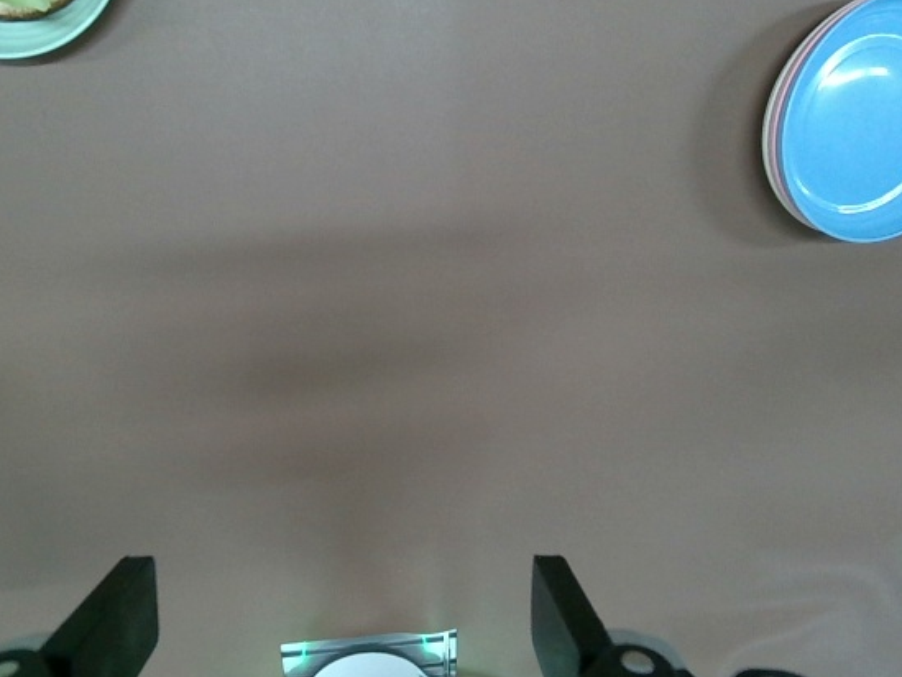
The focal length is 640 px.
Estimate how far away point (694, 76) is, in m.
0.527
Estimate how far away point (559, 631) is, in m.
0.124
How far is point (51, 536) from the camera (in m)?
0.621
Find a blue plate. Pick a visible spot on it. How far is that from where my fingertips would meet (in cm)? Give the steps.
Where the fingertips would meet: pixel (346, 569), depth ≈ 16.4 cm
Blue plate: pixel (843, 133), depth ≈ 54.4 cm
Forward = object depth − fingertip depth = 54.4 − 16.4 = 38.0 cm
Right of the fingertips ≈ 40.4 cm
Down from the fingertips ≈ -23.1 cm
Total distance = √(forward² + right² + down²) = √(38.0² + 40.4² + (-23.1)²) = 60.1 cm
